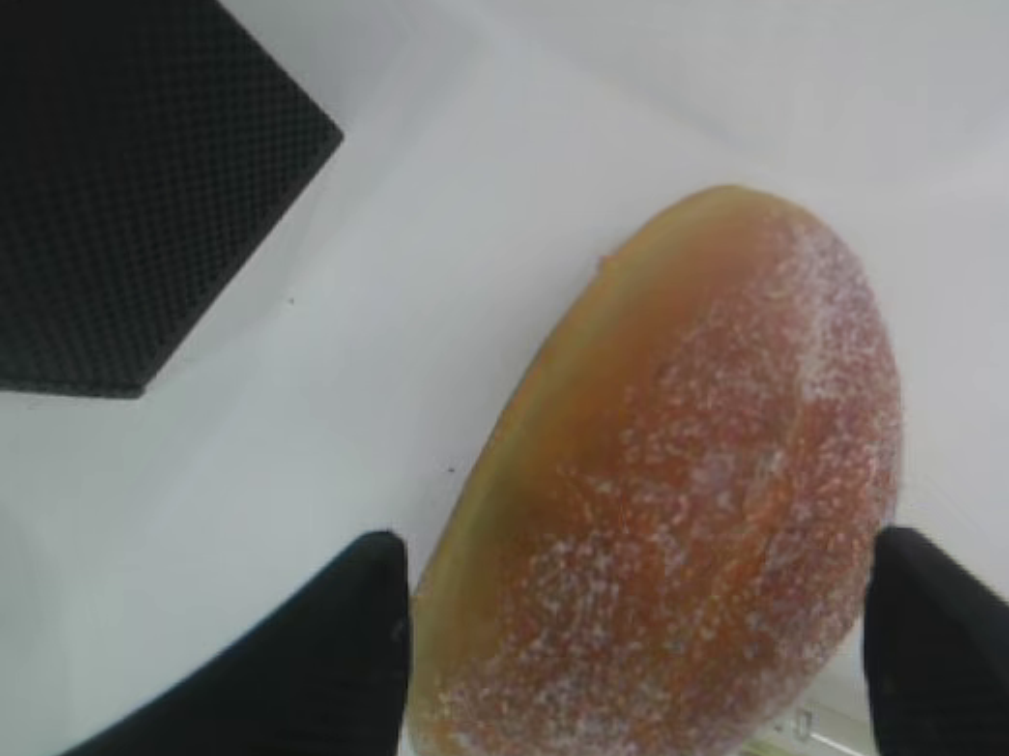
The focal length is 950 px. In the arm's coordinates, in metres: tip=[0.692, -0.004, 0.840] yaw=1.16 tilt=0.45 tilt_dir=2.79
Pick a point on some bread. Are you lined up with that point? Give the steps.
Bread: pixel (677, 517)
Where the gripper would land: (640, 579)
Offset right in the picture ≈ 0.006 m
Offset up in the picture ≈ 0.009 m
Picture right, in the arm's axes = (cos(yaw), sin(yaw)) = (cos(1.16), sin(1.16)) = (0.399, 0.917)
Picture up, in the arm's axes = (-sin(yaw), cos(yaw)) = (-0.917, 0.399)
Move = offset right × picture right + offset up × picture up = 0.006 × (0.399, 0.917) + 0.009 × (-0.917, 0.399) = (-0.006, 0.009) m
Goal = tip + move = (0.692, -0.004) + (-0.006, 0.009) = (0.686, 0.005) m
Distance to move = √((-0.006)² + 0.009²) = 0.011 m
Lined up (within 0.02 m)? 0.011 < 0.02, so yes
